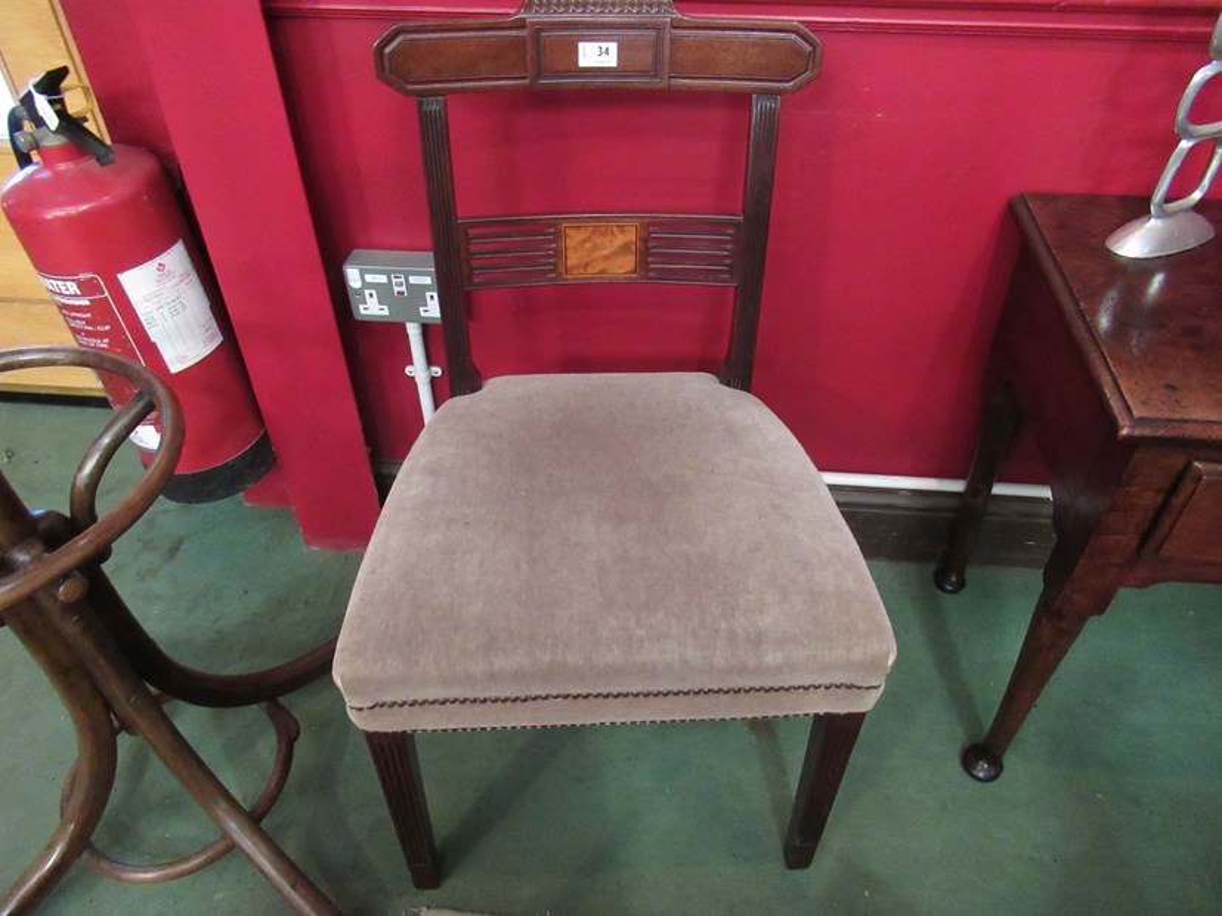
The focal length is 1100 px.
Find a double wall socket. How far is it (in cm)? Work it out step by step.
Position in the image: (392, 285)
Endpoints: (345, 274), (436, 297)
Size in the image = √((436 − 345)² + (297 − 274)²) = 94 px
Physical size ≈ 12.5 cm
Depth = focal length × physical size / size in the image = 1100 × 12.5 / 94 = 146.3 cm
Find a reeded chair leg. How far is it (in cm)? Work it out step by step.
Position in the image: (819, 783)
Endpoints: (792, 867), (842, 714)
Size in the image = √((842 − 792)² + (867 − 714)²) = 161 px
Physical size ≈ 18.1 cm
Depth = focal length × physical size / size in the image = 1100 × 18.1 / 161 = 123.7 cm
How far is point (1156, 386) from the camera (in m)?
1.070
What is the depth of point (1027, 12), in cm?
123.6
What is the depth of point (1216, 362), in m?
1.090
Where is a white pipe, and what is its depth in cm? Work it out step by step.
Position in the image: (933, 483)
Endpoints: (823, 477), (1051, 492)
Size in the image = √((1051 − 823)² + (492 − 477)²) = 228 px
Physical size ≈ 34.2 cm
Depth = focal length × physical size / size in the image = 1100 × 34.2 / 228 = 165.0 cm
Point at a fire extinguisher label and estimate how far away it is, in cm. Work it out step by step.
Position in the image: (101, 336)
Endpoints: (70, 277), (155, 448)
Size in the image = √((155 − 70)² + (448 − 277)²) = 191 px
Physical size ≈ 24.2 cm
Depth = focal length × physical size / size in the image = 1100 × 24.2 / 191 = 139.4 cm
